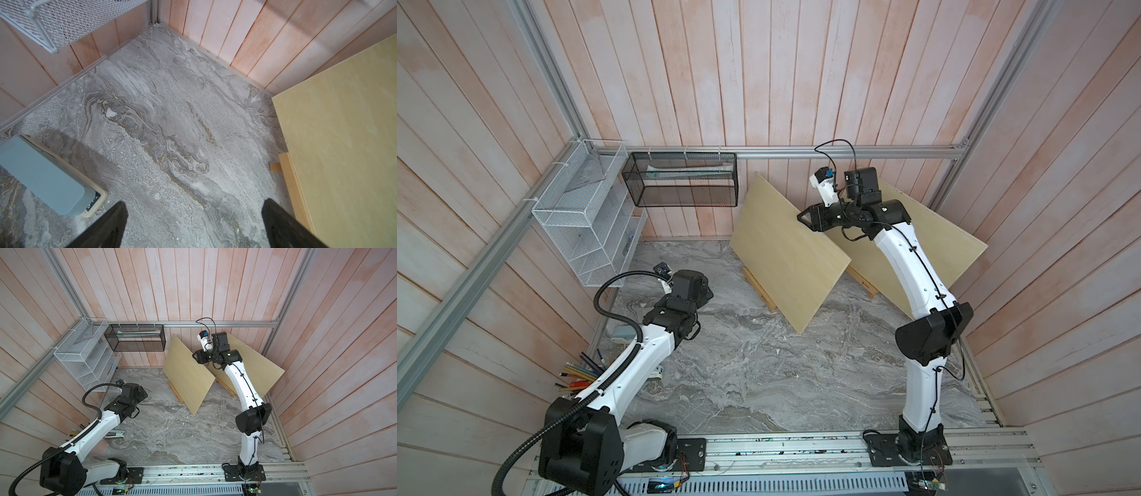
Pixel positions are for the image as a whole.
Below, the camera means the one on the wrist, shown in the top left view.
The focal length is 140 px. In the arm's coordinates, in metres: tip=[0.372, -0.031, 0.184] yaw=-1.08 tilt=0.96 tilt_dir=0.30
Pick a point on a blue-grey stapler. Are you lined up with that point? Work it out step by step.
Blue-grey stapler: pixel (42, 171)
Spot straight below the gripper: (169, 203)
Error right in the image ≈ -0.163 m
Error up in the image ≈ 0.034 m
Image right, in the arm's axes = (cos(yaw), sin(yaw)) = (cos(-1.08), sin(-1.08)) = (0.471, -0.882)
Image up, in the arm's axes = (-sin(yaw), cos(yaw)) = (0.882, 0.471)
Move = error right × image right + error up × image up = -0.163 × (0.471, -0.882) + 0.034 × (0.882, 0.471) = (-0.047, 0.160) m
Goal = tip + move = (0.372, -0.031) + (-0.047, 0.160) = (0.325, 0.129) m
Distance to move = √((-0.047)² + 0.160²) = 0.167 m
Lined up (within 0.02 m)? 0.167 ≥ 0.02, so no
